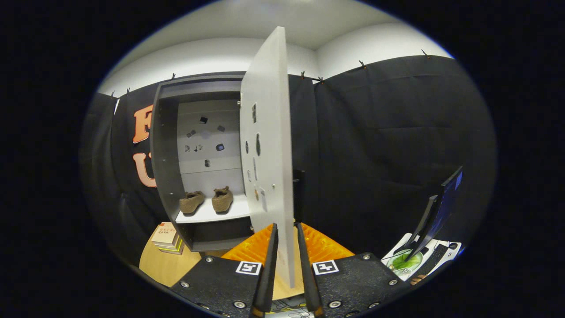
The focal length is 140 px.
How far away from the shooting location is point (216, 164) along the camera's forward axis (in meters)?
0.78

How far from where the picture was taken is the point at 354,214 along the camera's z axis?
3.295ft

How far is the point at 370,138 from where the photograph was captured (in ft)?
2.84

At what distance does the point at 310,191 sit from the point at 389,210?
0.71 meters

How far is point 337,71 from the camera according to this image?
42.25 inches

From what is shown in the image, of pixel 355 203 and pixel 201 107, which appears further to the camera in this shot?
pixel 355 203

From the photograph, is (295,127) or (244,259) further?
(295,127)

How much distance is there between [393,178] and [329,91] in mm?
961

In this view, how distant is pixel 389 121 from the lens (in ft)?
2.35

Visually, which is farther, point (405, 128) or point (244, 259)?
point (405, 128)

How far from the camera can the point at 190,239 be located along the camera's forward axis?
50.7cm

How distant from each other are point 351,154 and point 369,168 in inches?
7.41

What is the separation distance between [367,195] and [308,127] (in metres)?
0.79

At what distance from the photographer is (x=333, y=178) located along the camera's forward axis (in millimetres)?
1161

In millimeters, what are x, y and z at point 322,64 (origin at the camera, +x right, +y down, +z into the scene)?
(404, -1293, 1206)

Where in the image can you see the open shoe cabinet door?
(269,145)

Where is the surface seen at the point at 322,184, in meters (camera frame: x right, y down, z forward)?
(0.329, 0.208, 1.266)

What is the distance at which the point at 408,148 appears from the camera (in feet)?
2.08
